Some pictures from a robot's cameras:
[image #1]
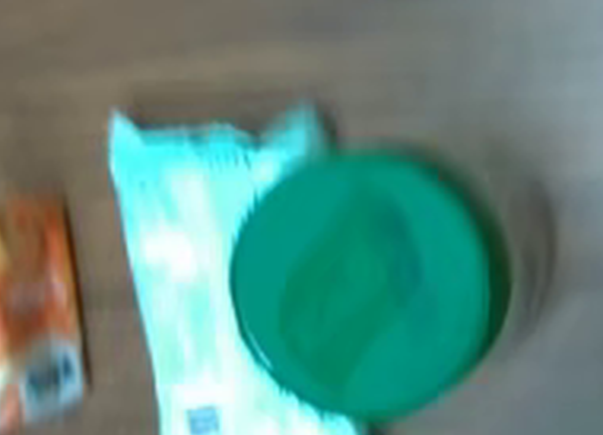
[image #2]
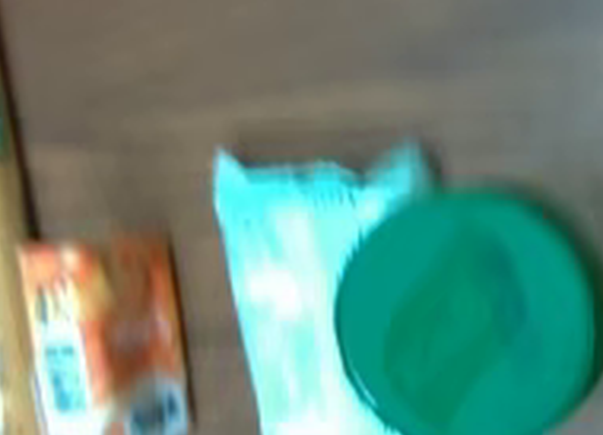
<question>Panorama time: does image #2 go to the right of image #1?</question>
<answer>no</answer>
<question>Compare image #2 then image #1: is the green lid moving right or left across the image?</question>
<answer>left</answer>
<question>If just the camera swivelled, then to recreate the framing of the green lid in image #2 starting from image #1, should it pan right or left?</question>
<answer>left</answer>
